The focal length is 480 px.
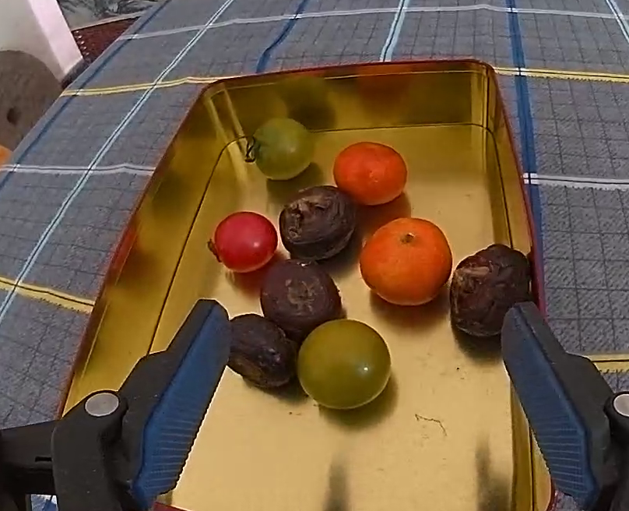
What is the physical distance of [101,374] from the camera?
189 mm

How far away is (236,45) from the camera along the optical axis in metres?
0.407

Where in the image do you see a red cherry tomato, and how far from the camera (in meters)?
(246, 241), 0.228 meters

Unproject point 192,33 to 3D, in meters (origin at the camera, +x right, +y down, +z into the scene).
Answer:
(-0.132, -0.224, 0.448)

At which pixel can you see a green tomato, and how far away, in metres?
(345, 364), 0.173 metres

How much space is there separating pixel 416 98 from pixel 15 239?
0.300m

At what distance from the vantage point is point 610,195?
223 millimetres

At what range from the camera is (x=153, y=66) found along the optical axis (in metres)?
0.420

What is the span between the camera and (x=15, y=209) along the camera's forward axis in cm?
33.2

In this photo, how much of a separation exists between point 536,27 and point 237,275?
31.2 centimetres

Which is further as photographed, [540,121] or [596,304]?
[540,121]

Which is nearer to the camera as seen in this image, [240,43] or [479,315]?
[479,315]

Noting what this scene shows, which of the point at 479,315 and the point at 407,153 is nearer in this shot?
the point at 479,315

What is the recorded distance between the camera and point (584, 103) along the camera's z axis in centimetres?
27.0

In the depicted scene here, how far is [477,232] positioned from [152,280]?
16.5cm

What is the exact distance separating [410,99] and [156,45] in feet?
1.041

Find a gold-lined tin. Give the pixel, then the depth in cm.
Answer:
(282, 464), 18.4 cm

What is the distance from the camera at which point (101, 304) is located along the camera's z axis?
19.3 cm

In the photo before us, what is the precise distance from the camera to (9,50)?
125.9cm

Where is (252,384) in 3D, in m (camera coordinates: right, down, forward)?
(-0.028, 0.058, 0.209)
